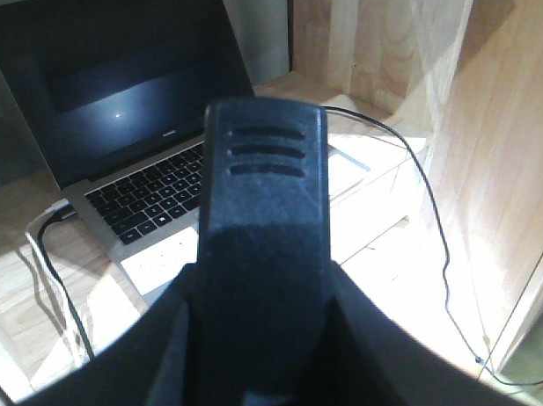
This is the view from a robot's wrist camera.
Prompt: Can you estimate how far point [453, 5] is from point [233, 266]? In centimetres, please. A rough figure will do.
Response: around 55 cm

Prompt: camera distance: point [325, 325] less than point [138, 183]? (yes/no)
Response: yes

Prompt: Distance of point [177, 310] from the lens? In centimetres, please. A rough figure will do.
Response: around 8 cm

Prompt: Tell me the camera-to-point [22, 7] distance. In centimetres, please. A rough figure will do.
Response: around 49 cm

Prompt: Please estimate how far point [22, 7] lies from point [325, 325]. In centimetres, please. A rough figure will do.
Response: around 56 cm

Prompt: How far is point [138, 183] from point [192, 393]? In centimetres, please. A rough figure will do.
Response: around 51 cm

